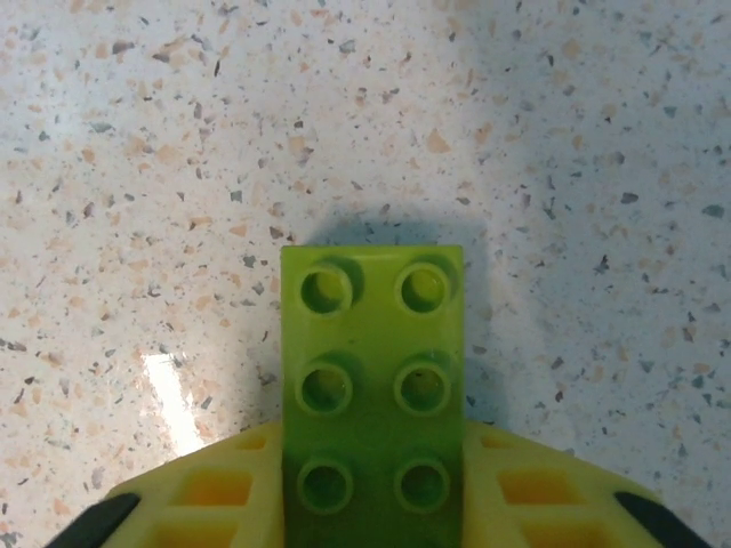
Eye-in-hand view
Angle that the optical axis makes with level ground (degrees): 89°
